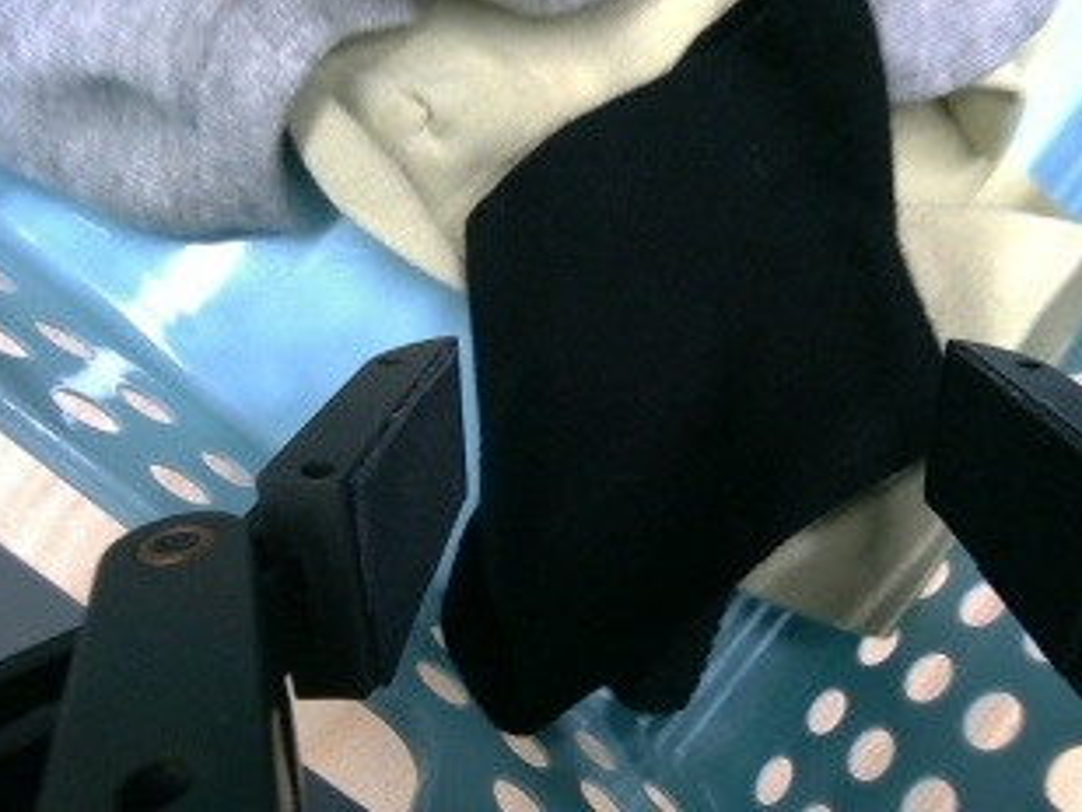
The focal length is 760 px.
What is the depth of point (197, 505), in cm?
10.1
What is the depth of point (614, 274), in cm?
12.8
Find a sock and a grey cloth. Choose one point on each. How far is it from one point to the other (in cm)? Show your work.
Sock: at (705, 348), depth ≈ 12.8 cm
Grey cloth: at (120, 75), depth ≈ 11.4 cm
Offset across the image ≈ 9.8 cm
Depth offset = 12.8 - 11.4 = 1.4 cm
Straight-line distance = sqrt(offset across the image^2 + depth offset^2) = sqrt(9.8^2 + 1.4^2) = 9.9 cm
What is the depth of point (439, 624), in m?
0.117
